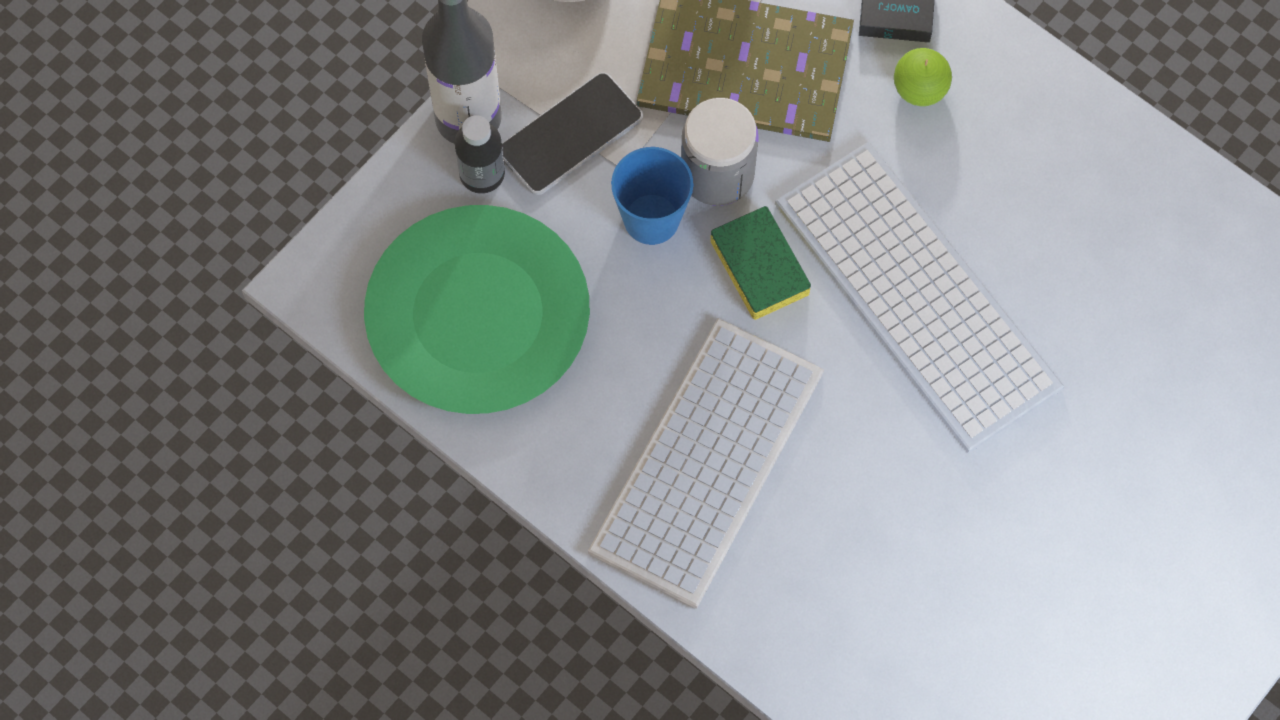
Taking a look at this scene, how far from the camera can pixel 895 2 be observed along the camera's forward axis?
2.877 m

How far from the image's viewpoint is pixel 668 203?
2.810 m

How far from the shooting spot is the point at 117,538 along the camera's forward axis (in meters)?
3.377

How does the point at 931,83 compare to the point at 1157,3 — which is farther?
the point at 1157,3

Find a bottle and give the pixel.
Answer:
[479,155]

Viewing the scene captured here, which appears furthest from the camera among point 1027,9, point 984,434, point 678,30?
point 1027,9

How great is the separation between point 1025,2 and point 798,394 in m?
1.178

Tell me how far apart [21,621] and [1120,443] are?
59.07 inches

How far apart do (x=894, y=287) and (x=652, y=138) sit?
326 mm

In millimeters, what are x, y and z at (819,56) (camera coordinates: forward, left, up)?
(2866, -205, 347)

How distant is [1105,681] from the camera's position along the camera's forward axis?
2.619 metres

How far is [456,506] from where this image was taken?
3.394 m

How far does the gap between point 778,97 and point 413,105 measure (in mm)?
906

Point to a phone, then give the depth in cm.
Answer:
(570,133), 283.4 cm

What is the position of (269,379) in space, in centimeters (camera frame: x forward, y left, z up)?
(345.9, 51.1, -2.7)

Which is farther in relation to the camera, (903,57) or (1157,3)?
(1157,3)

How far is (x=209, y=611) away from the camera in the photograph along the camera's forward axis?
334.1 centimetres

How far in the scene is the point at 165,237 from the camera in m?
3.535

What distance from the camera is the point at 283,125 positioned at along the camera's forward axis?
359.8 centimetres
